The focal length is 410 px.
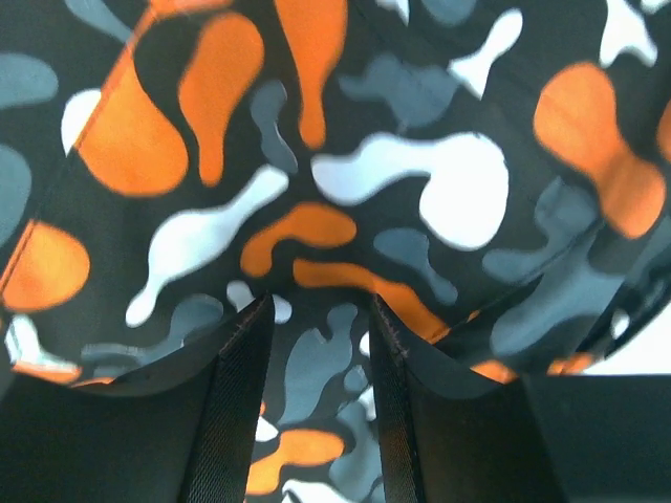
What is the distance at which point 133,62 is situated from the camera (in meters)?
0.109

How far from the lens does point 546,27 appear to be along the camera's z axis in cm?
11.6

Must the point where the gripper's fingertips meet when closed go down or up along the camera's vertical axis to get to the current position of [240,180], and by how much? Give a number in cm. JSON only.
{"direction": "up", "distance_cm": 3.9}

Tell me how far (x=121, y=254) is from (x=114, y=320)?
2.6cm

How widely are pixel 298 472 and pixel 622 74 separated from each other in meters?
0.198

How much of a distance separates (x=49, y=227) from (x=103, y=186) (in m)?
0.022

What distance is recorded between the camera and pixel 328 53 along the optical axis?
0.113 meters

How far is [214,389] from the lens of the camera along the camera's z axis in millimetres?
78

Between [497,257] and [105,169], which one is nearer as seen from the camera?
[105,169]

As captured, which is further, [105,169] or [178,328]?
[178,328]

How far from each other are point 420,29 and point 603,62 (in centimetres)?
5.7

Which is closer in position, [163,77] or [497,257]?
[163,77]

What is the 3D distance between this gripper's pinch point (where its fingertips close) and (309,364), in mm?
28

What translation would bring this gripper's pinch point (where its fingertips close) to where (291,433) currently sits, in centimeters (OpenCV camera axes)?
(-1.2, 6.0, 2.8)

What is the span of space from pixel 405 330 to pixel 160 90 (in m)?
0.093

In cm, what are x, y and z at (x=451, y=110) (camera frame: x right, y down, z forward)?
(3.5, -4.3, 12.3)

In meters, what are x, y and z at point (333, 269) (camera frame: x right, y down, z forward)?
(0.000, 0.005, 0.145)

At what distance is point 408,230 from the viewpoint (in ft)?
0.461

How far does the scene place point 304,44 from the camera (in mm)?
111

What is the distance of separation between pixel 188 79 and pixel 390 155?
0.202 feet

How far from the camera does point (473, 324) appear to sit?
158mm

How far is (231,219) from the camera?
132 mm

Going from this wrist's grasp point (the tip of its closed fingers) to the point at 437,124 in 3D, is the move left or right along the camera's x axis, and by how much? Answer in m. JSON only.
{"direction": "right", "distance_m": 0.037}

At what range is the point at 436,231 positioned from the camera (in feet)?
0.464

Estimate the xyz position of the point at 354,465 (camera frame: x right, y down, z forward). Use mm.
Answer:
(10, 97, 189)
